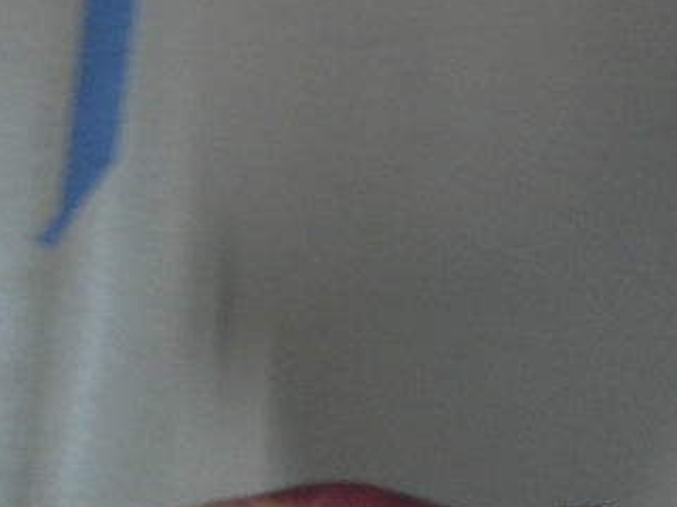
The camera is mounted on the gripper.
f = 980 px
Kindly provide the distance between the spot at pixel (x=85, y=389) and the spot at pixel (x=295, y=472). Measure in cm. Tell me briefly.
Roughly 4.8 cm.
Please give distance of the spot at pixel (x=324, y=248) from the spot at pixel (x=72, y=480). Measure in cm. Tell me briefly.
The distance is about 7.4 cm.
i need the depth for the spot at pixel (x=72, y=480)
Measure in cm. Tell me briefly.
The camera is 21.0 cm from the spot at pixel (x=72, y=480).
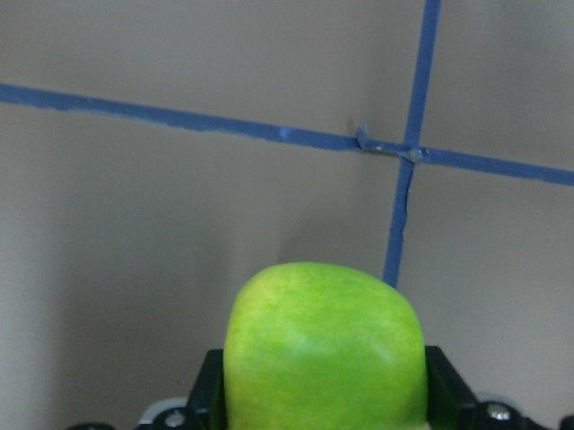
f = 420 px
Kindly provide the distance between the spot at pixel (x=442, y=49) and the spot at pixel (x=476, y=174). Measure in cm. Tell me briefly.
Roughly 8.1 cm.
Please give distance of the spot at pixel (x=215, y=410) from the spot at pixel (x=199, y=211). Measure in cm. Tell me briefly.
The distance is about 12.9 cm.
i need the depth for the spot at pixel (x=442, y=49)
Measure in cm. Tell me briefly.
The camera is 26.0 cm from the spot at pixel (x=442, y=49).
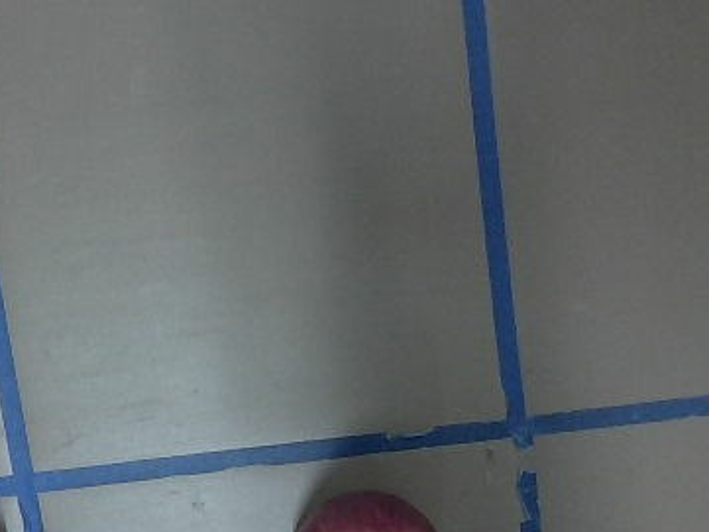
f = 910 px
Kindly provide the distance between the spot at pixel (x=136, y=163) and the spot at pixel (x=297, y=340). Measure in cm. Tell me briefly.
Roughly 11.2 cm.
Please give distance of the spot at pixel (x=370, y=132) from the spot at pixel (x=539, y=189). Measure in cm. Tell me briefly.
The distance is about 8.3 cm.
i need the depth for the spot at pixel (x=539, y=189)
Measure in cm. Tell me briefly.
The camera is 43.3 cm from the spot at pixel (x=539, y=189).
